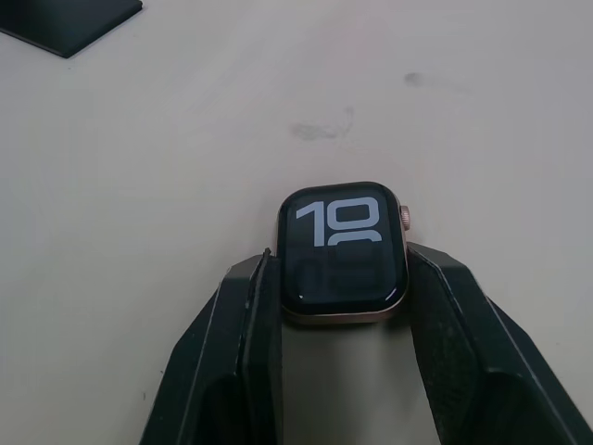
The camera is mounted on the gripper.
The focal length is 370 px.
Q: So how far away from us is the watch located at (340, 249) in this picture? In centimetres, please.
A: Around 9.2 cm
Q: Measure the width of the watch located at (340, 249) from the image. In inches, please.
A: Around 1.3 in
